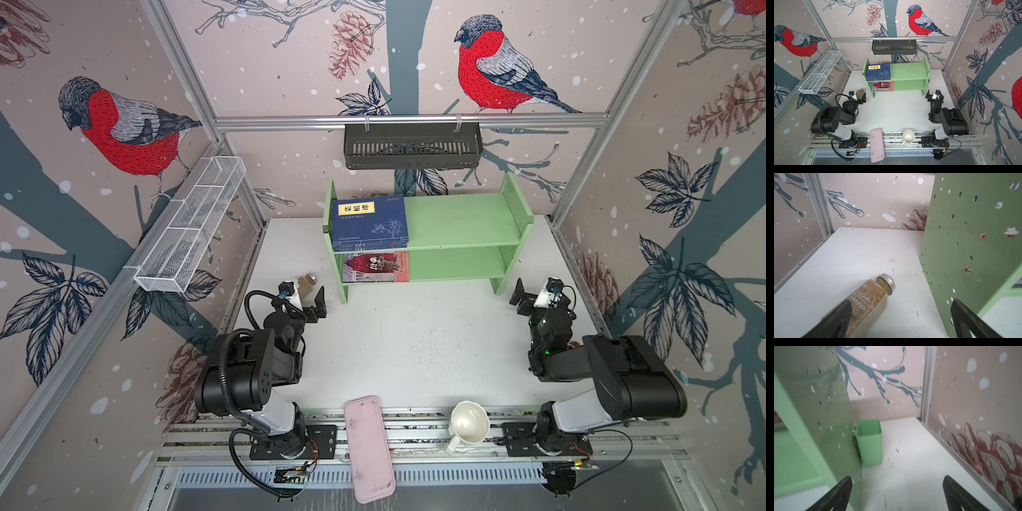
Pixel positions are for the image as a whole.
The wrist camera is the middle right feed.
- What's the sideways correction so the jaws line up with the spice bottle located at (x=872, y=298)?
- 45 mm to the left.
- Along the gripper's forward direction, how far do the fingertips have left to the spice bottle located at (x=872, y=298)?
- ~51 mm.
